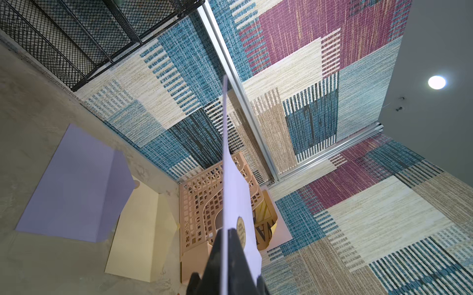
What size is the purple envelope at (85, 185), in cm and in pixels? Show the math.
Actual size ≈ 21.7 cm
Edges: (60, 236), (107, 145)
Size in the image = √((107 − 60)² + (236 − 145)²) = 102 px
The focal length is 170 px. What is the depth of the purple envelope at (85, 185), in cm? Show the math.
Depth = focal length × actual size / size in the image = 170 × 21.7 / 102 = 36.2 cm
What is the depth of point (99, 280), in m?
0.278
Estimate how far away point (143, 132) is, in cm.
52.2
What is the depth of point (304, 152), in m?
0.810
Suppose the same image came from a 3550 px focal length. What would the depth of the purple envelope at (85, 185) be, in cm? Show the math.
Depth = focal length × actual size / size in the image = 3550 × 21.7 / 102 = 755.2 cm
